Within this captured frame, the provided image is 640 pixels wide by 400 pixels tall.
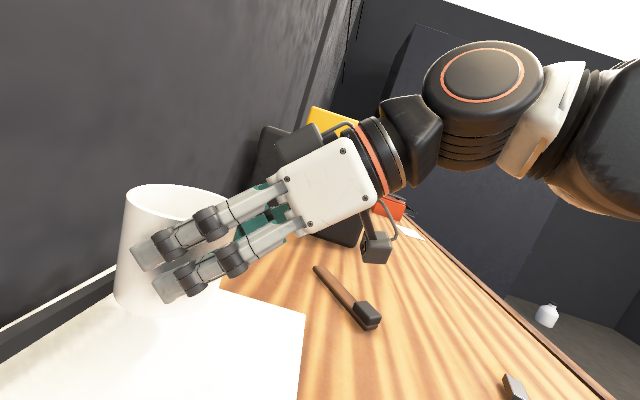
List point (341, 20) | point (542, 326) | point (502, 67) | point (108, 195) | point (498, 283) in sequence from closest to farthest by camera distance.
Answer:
point (502, 67) → point (108, 195) → point (341, 20) → point (498, 283) → point (542, 326)

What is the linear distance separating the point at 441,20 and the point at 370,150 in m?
3.79

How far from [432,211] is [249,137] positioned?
2.24 meters

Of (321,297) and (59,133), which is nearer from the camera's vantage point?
(59,133)

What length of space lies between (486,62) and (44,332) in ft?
1.21

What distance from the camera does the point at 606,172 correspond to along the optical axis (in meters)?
0.13

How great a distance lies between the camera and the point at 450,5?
2.95 metres

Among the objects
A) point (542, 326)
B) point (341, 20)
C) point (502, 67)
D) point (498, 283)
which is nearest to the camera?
point (502, 67)

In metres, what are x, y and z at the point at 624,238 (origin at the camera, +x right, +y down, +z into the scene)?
(4.081, 0.516, 3.346)

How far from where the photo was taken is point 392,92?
89.86 inches

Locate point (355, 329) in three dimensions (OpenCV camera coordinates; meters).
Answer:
(0.053, 0.195, 0.375)

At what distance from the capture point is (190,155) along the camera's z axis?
0.42m

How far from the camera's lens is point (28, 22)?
0.566 ft

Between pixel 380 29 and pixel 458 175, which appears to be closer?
pixel 458 175

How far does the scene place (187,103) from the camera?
0.37m

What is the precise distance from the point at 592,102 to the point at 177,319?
0.38 meters

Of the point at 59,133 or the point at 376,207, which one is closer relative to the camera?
the point at 59,133

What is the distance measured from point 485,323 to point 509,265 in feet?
8.45

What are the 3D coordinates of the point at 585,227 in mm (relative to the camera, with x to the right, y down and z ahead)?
(3560, 369, 3347)

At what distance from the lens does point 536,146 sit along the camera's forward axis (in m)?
0.15

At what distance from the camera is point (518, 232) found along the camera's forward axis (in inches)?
96.85

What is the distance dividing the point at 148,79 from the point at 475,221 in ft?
9.20

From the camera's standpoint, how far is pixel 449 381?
0.33 m
